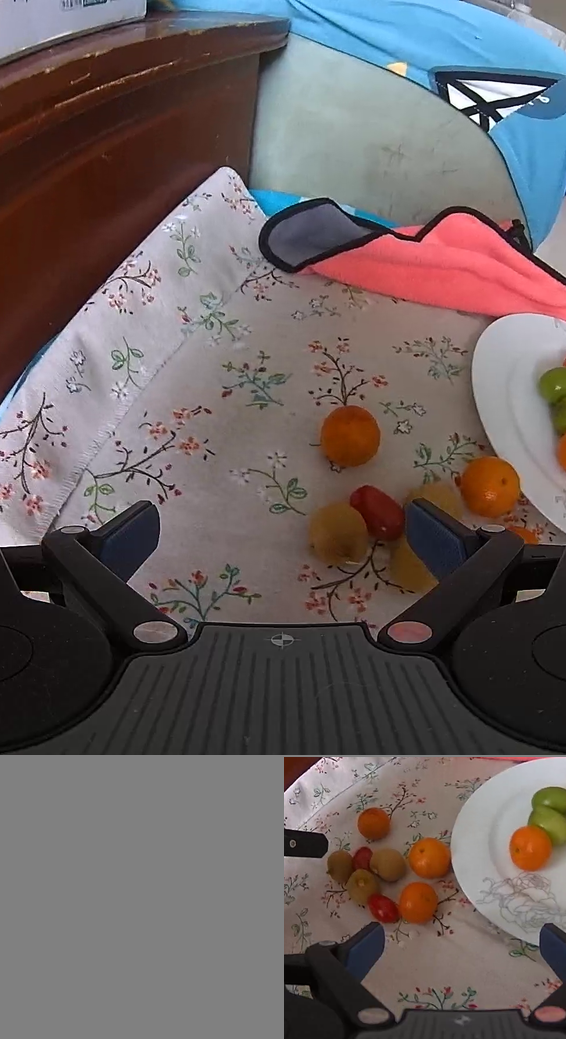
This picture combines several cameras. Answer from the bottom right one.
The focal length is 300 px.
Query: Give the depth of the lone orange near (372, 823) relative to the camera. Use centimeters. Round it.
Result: Maybe 28 cm.
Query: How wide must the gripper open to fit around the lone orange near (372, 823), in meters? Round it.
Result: Looks like 0.03 m.
